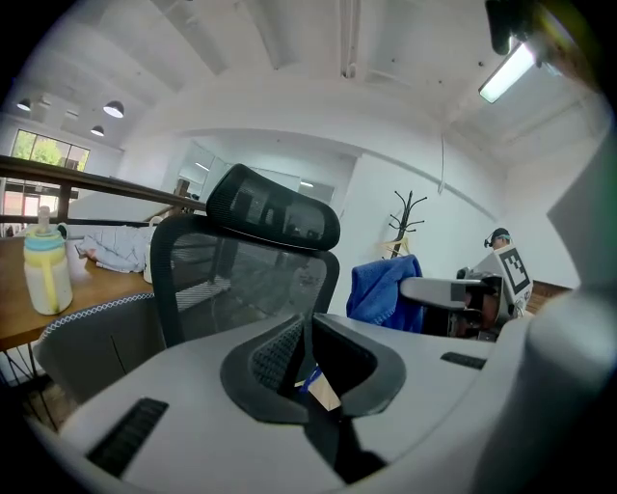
Depth reading at the blue cloth at 386,289 (m)? Just the number.
0.13
Depth reading at the coat rack at 406,218 (m)? Just the number.
1.19
Depth reading at the chair at 251,280 (m)? Just the number.
0.34
Depth reading at the spot at 336,325 (m)? Just the number.
0.08
Depth reading at the spot at 183,180 (m)? Just the number.
1.86
Depth reading at the spot at 305,133 (m)? Just the number.
1.50
The spot at 180,160 vs the spot at 200,239, which is nearer the lens?
spot at 200,239
